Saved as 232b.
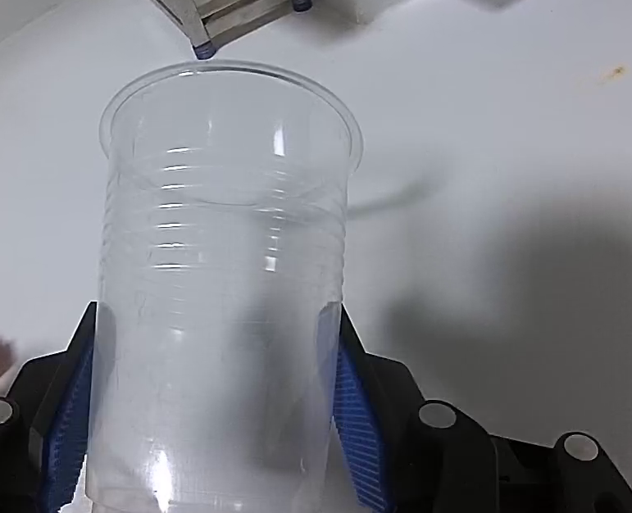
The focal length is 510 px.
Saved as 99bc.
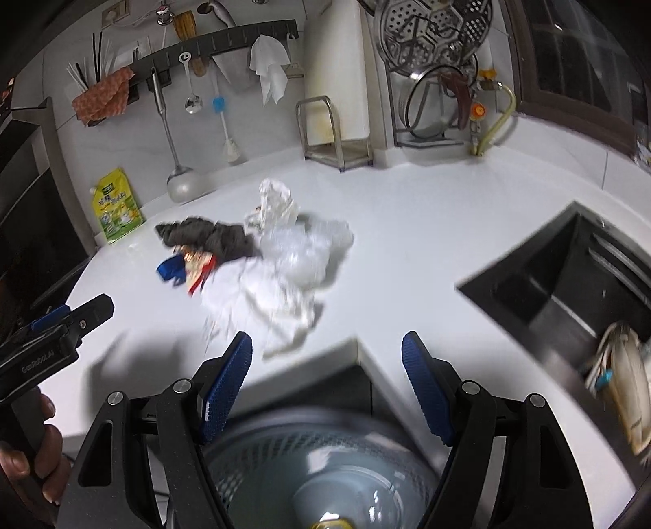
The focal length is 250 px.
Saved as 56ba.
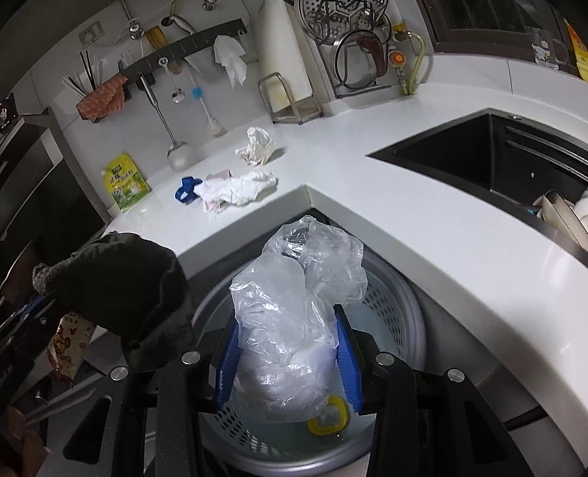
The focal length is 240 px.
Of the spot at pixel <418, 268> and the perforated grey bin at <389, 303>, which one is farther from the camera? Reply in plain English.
Between the perforated grey bin at <389, 303> and the spot at pixel <418, 268>, the object deeper in the scene is the perforated grey bin at <389, 303>.
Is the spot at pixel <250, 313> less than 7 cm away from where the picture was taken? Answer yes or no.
no
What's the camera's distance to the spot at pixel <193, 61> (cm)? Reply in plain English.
The depth of the spot at pixel <193, 61> is 58.1 cm.
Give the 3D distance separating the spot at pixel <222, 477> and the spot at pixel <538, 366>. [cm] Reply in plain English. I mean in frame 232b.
The distance from the spot at pixel <222, 477> to the spot at pixel <538, 366> is 11.1 cm.
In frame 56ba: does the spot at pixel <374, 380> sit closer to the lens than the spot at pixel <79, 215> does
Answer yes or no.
yes
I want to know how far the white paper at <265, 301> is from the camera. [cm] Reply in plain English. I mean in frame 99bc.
The z-distance from the camera to the white paper at <265, 301> is 18.2 cm.
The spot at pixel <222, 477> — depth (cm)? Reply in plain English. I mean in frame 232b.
Relative to the camera, the spot at pixel <222, 477> sits at a depth of 8.8 cm.
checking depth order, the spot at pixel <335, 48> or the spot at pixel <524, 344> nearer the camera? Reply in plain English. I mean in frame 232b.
Between the spot at pixel <524, 344> and the spot at pixel <335, 48>, the nearer to the camera turns out to be the spot at pixel <524, 344>.
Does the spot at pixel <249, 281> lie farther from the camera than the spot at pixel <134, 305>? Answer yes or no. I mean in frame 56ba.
no
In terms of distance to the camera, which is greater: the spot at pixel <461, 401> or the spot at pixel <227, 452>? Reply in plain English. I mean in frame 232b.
Checking the spot at pixel <461, 401> against the spot at pixel <227, 452>, the farther from the camera turns out to be the spot at pixel <461, 401>.
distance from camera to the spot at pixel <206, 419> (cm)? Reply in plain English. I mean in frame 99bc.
In camera coordinates, the spot at pixel <206, 419> has a depth of 6.2 cm.
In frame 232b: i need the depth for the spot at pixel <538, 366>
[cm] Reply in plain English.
The spot at pixel <538, 366> sits 15.2 cm from the camera.
